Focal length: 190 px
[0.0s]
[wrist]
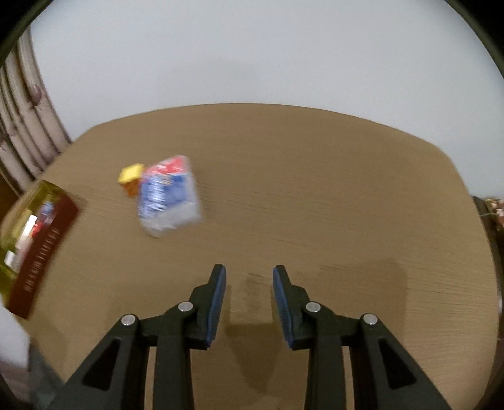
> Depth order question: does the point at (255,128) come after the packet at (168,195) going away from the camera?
yep
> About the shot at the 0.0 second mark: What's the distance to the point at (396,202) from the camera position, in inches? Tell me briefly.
It's 8.7in away.
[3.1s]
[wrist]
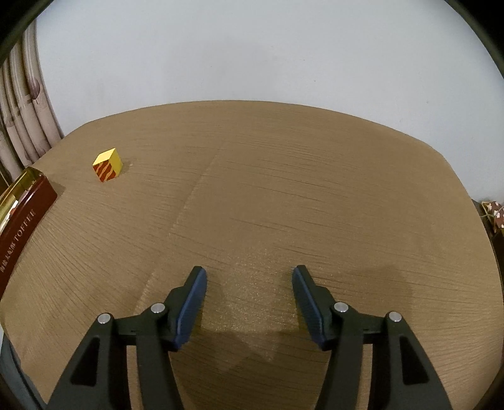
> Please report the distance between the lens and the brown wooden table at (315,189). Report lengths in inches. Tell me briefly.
It's 7.4in away.
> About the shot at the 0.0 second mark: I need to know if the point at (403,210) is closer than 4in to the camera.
nope
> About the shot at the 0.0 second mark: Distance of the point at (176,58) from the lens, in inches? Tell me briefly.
The point at (176,58) sits about 14.1in away.
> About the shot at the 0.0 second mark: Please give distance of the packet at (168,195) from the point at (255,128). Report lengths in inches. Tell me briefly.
~8.8in
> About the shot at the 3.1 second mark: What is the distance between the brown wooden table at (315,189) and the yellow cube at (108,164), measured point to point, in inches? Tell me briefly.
10.2in or so.
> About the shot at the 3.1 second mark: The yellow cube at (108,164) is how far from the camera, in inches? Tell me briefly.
I'd say 8.0in.
